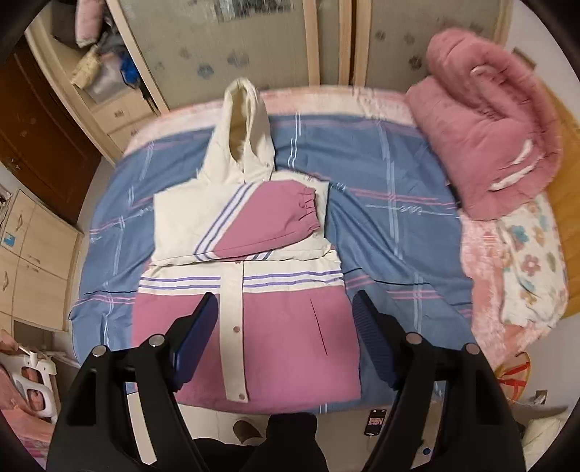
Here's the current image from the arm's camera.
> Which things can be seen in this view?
In view are a pink and cream hooded garment, a blue sheet with stripes, a bundled pink quilt, drawers on the left and black gripper parts at the bottom.
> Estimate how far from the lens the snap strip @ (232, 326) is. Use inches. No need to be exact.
18
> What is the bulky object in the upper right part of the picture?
It is a thick, rolled-up pink quilt or blanket.
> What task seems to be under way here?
Folding a garment
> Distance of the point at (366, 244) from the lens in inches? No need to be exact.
21
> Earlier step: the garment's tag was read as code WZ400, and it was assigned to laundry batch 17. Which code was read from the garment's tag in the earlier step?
The code read from the tag was WZ400.
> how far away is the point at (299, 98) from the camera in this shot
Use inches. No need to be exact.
32
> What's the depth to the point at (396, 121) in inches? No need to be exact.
28
